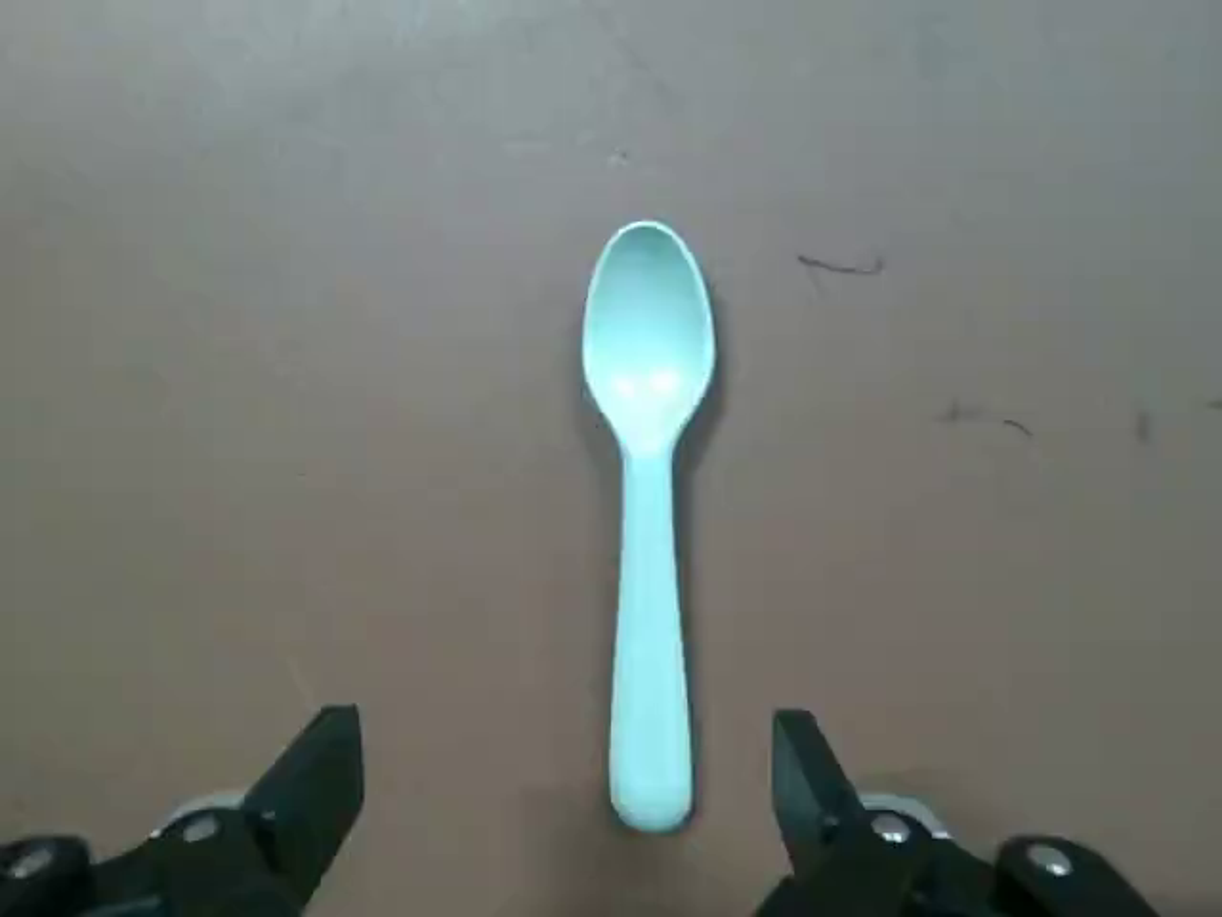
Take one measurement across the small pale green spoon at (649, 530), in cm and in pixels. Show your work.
Actual span ≈ 15.3 cm
Edges: (649, 222), (649, 831)
Span in pixels = 831 - 222 = 609 px
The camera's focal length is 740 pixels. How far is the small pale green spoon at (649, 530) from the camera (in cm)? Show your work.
Distance from the camera = focal length · actual span / span in pixels = 740 · 15.3 / 609 = 18.6 cm
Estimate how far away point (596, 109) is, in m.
0.187
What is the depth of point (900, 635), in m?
0.184
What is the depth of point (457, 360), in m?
0.197
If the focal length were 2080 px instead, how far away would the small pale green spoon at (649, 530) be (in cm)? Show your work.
Distance from the camera = focal length · actual span / span in pixels = 2080 · 15.3 / 609 = 52.3 cm
